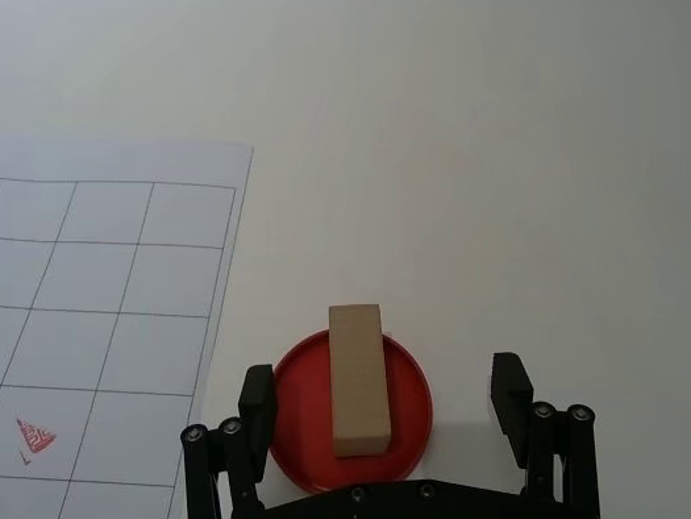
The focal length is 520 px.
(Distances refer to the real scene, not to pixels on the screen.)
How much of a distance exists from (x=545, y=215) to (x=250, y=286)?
0.480ft

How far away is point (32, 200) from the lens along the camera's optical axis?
0.260m

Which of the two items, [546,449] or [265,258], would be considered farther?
[265,258]

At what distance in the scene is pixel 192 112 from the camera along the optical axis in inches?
11.06

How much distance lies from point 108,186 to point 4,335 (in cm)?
8.2

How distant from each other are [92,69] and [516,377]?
0.913 feet

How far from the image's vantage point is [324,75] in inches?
11.35

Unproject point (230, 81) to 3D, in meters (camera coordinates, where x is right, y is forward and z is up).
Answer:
(-0.064, 0.289, 0.100)

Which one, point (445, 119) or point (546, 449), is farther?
point (445, 119)

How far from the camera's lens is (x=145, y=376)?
222 mm

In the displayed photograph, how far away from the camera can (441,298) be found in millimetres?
234

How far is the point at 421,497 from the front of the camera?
114 mm

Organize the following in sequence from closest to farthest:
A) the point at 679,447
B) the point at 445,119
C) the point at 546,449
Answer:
the point at 546,449 < the point at 679,447 < the point at 445,119

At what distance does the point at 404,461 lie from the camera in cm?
19.4

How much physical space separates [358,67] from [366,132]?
45 mm

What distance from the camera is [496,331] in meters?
0.227

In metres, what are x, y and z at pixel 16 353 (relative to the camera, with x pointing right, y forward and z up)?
(-0.141, 0.228, -0.040)
